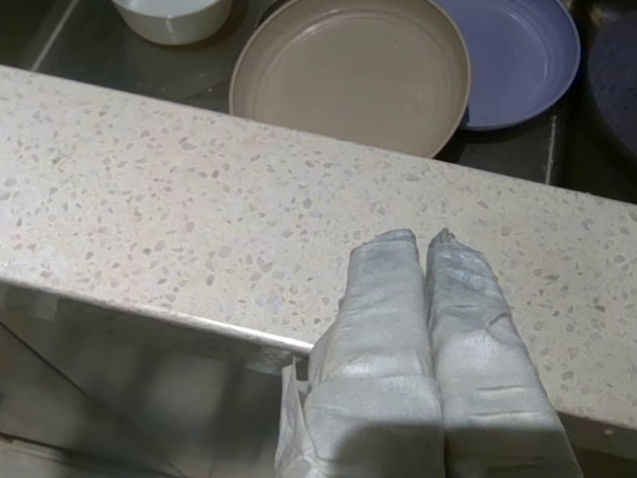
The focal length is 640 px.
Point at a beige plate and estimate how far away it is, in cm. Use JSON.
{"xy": [352, 66], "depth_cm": 54.9}
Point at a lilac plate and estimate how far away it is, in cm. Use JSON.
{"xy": [518, 32], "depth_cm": 60.3}
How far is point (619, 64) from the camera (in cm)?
46.7
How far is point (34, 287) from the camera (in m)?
0.252
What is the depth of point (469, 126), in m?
0.547
